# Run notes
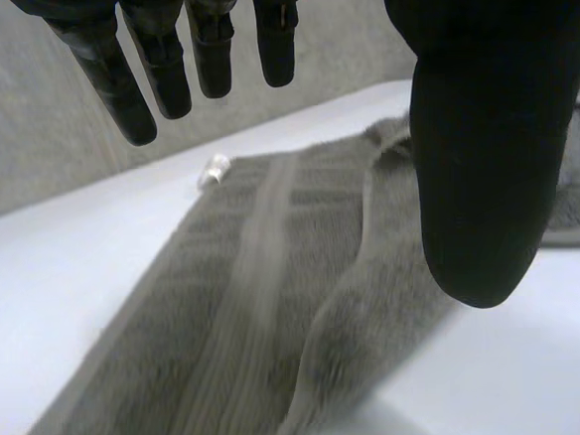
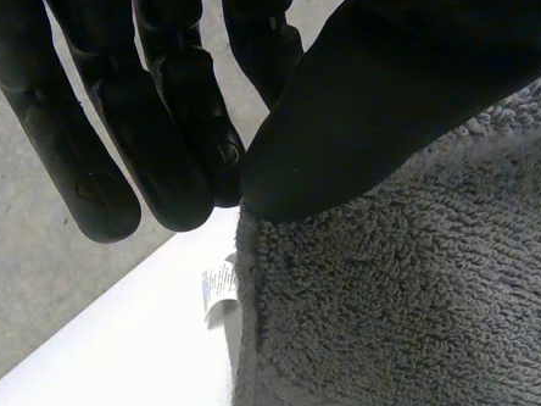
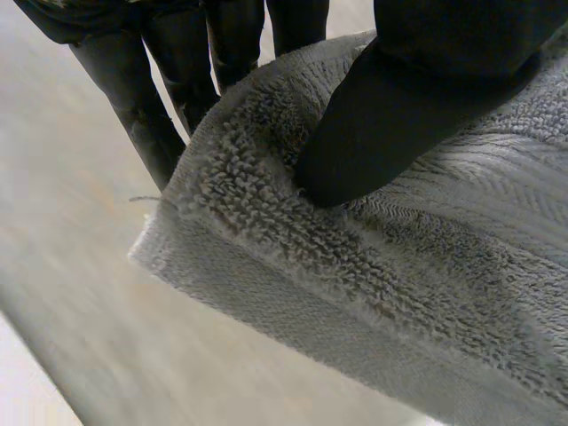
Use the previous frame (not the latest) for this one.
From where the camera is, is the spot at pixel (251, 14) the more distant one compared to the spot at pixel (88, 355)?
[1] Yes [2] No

2

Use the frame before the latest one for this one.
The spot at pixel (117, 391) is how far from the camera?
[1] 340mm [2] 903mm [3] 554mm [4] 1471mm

1

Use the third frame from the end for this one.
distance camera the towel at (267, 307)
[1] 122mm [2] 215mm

2

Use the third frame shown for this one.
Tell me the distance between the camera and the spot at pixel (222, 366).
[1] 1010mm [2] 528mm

2

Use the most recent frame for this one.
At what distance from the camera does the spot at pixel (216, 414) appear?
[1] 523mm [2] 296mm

1

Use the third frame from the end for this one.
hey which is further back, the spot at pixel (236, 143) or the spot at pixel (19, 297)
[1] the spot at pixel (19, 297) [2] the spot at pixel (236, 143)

2

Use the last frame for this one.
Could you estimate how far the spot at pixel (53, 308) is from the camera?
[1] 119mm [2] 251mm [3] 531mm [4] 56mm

3

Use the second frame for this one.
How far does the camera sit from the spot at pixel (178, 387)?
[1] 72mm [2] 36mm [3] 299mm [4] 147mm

3

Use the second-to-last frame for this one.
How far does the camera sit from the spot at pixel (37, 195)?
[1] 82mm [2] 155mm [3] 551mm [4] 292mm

3

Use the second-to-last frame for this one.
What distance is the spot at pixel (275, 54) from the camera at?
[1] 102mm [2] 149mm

2

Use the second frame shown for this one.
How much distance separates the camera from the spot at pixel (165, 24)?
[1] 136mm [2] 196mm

1

